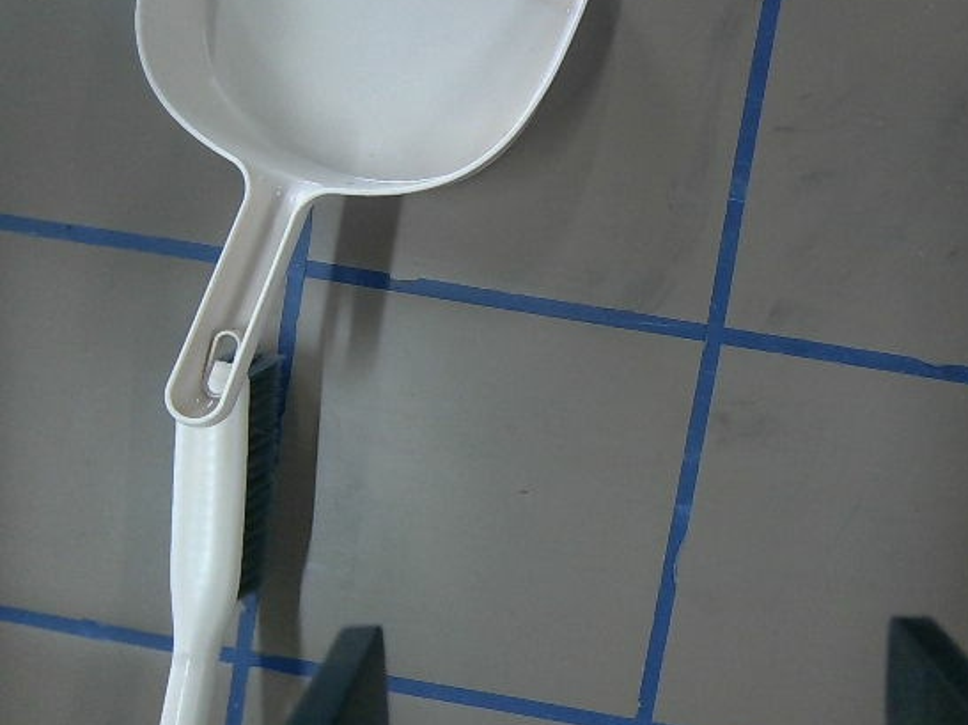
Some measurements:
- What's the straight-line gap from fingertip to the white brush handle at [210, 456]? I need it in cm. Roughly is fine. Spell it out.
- thirty-four centimetres
